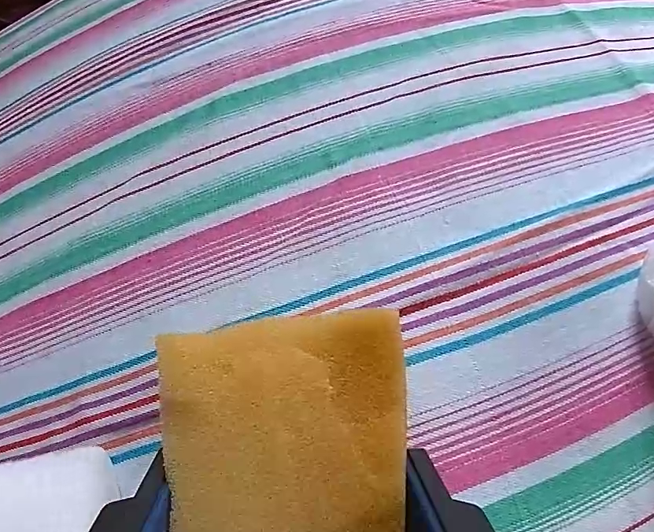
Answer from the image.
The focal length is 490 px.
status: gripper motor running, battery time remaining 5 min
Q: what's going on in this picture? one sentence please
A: a gripper is holding a flat yellowish-brown spongy square over a colorful cloth, with bits of white objects at the left and right edges.
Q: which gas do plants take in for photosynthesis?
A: carbon dioxide
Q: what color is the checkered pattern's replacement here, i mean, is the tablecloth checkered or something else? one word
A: striped
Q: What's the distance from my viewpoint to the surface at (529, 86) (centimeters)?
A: 18.2
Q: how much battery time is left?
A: 5 min
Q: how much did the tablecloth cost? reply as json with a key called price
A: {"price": "can't tell from the photo"}
